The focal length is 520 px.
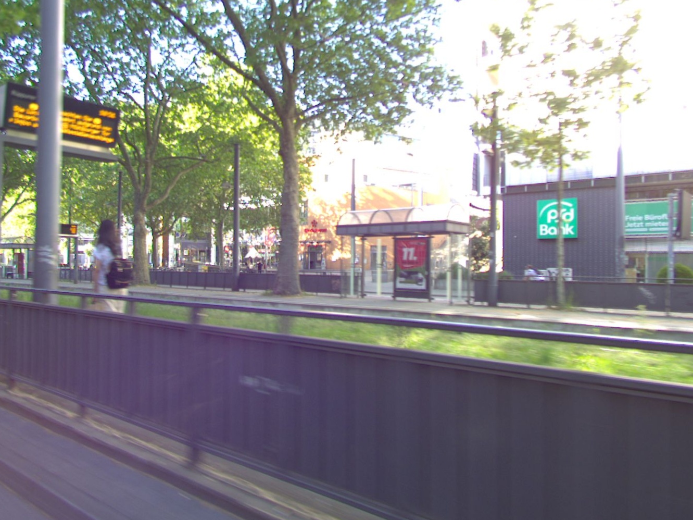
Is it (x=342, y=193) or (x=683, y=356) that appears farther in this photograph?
(x=342, y=193)

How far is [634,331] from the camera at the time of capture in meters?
10.6

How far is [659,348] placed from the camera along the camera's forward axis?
9916 millimetres

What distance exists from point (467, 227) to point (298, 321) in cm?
692

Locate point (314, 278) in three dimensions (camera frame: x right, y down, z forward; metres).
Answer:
(-1.37, 0.75, 21.38)

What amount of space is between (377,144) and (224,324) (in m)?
14.4

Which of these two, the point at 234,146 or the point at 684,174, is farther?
the point at 684,174

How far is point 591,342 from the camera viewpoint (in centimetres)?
1059

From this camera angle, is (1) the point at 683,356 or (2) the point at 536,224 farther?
(2) the point at 536,224

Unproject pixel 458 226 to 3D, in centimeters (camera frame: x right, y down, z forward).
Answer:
(346, -104, 1677)

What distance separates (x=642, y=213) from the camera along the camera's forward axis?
35.1 m

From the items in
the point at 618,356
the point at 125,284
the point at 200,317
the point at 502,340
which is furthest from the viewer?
the point at 200,317

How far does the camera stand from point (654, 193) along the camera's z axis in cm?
4043

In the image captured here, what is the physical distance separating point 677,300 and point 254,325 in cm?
1104

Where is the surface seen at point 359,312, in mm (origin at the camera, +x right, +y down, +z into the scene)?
(310, 1362, 14064)

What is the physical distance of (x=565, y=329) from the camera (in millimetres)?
11205

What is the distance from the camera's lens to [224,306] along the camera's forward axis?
17065 millimetres

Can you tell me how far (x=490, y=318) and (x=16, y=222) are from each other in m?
70.5

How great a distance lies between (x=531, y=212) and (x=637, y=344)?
29405 mm

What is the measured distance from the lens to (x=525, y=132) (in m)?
15.7

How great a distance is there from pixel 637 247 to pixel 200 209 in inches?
1380

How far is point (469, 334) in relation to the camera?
11671mm

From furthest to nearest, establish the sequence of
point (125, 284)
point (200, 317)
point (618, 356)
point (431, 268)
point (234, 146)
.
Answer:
point (234, 146)
point (431, 268)
point (200, 317)
point (618, 356)
point (125, 284)
